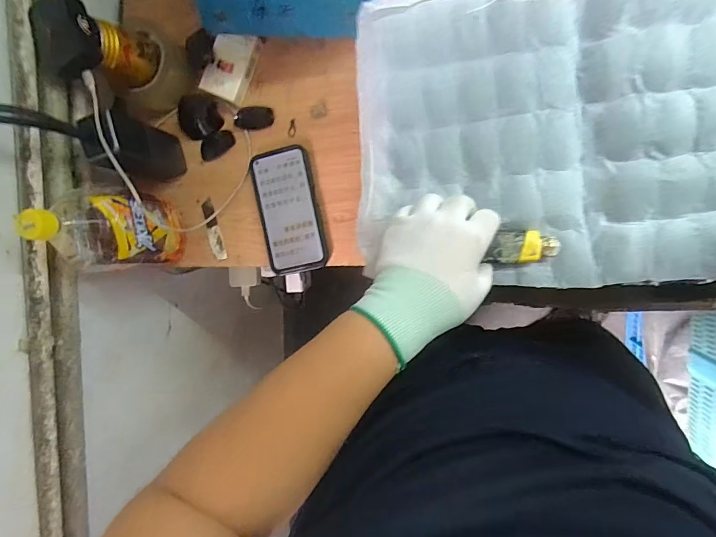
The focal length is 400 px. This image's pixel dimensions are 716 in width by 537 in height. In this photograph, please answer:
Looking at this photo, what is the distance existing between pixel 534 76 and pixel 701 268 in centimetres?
23.7

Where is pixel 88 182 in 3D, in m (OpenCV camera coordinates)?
(-0.351, -0.112, 0.519)

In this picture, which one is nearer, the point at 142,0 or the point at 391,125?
the point at 391,125

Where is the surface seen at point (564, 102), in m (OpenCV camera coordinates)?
(0.196, -0.157, 0.378)

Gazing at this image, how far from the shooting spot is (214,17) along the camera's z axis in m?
0.449

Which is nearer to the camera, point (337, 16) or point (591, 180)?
point (591, 180)

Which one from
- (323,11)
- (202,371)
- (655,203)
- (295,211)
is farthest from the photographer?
(202,371)

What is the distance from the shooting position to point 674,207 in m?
0.368

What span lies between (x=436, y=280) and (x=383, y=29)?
0.257m

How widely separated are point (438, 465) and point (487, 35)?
0.376 m

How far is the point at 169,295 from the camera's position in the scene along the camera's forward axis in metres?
0.714

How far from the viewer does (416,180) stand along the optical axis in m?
0.405

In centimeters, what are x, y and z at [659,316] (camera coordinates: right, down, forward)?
(73.1, 11.7, 96.9)

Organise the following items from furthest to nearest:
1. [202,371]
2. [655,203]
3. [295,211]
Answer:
[202,371], [295,211], [655,203]

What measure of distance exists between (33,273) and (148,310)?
8.71 inches

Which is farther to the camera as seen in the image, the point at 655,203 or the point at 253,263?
the point at 253,263

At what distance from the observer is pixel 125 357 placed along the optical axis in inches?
23.44

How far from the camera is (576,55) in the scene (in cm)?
37.8

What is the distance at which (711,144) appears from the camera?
35.6cm

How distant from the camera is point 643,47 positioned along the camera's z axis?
35.8 cm

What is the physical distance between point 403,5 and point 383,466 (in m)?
0.400

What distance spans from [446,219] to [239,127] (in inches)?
14.36

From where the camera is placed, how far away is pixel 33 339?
44.9 centimetres
